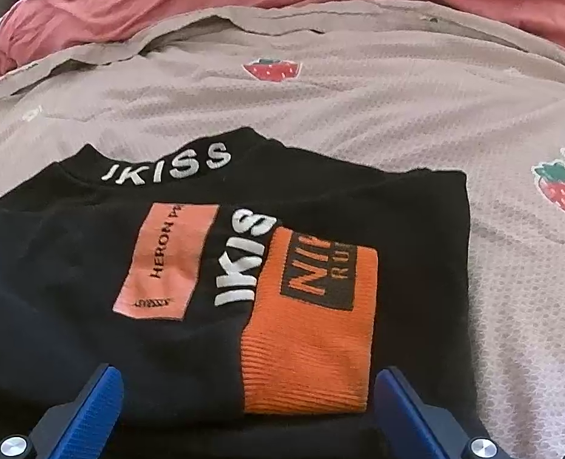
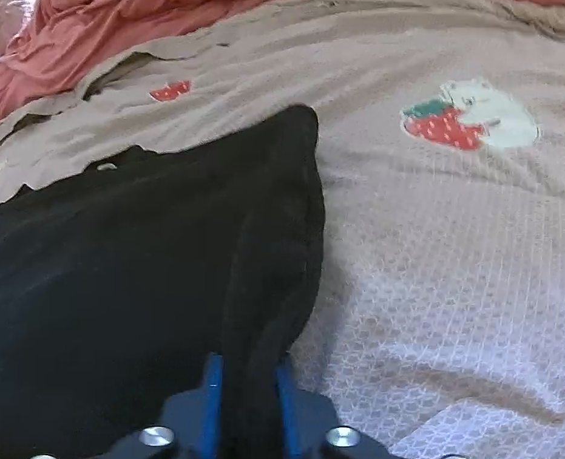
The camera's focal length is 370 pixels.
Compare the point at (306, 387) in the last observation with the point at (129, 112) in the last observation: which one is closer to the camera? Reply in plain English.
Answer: Should be the point at (306, 387) in the last observation.
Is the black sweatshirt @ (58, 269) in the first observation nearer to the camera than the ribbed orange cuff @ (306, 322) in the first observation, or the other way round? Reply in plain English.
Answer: The ribbed orange cuff is closer to the camera.
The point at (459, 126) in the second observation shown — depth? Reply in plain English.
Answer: Close to 0.218 meters.
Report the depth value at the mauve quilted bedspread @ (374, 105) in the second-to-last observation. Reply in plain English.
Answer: Around 0.294 meters.
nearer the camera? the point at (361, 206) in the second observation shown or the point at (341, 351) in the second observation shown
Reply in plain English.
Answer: It's the point at (341, 351) in the second observation shown.
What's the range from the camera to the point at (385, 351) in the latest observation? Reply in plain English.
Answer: Close to 0.127 meters.
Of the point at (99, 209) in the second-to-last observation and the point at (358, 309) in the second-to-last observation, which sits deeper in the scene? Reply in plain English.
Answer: The point at (99, 209) in the second-to-last observation, by depth.
